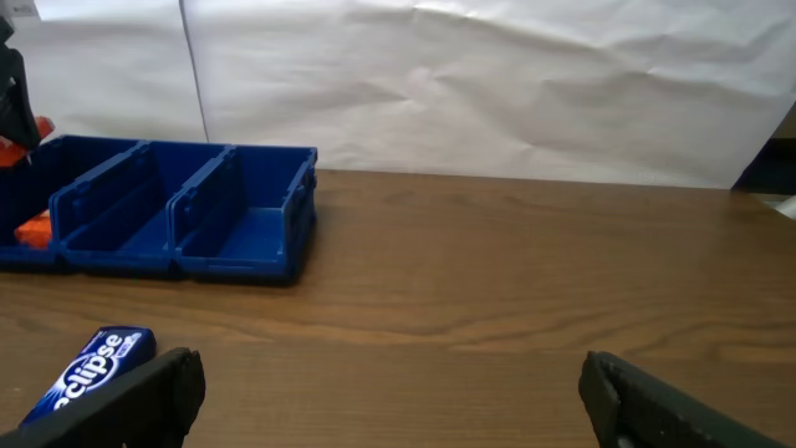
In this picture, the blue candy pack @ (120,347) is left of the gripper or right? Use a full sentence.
Relative to the end effector, the blue candy pack @ (120,347) falls on the left.
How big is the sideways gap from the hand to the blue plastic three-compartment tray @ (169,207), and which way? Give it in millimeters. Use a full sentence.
Taken left-right from the claw, the blue plastic three-compartment tray @ (169,207) is located 195 millimeters to the left.
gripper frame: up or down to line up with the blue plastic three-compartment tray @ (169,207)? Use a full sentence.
In the tool frame, pointing straight at the blue plastic three-compartment tray @ (169,207) requires the gripper to move down.
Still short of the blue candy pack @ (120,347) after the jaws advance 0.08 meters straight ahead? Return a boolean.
true
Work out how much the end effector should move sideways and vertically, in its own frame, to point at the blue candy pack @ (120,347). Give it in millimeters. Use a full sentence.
To center the blue candy pack @ (120,347) on the tool axis, the gripper moves 193 millimeters to the left and 131 millimeters down.
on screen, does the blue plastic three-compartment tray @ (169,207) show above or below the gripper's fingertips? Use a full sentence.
The blue plastic three-compartment tray @ (169,207) appears above the gripper's fingertips in the frame.
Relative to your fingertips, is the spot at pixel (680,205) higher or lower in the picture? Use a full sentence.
The spot at pixel (680,205) is higher in the picture.
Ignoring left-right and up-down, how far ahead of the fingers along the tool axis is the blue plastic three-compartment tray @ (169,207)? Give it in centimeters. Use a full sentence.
To be level with the blue plastic three-compartment tray @ (169,207), the gripper must still advance 23.2 centimeters.
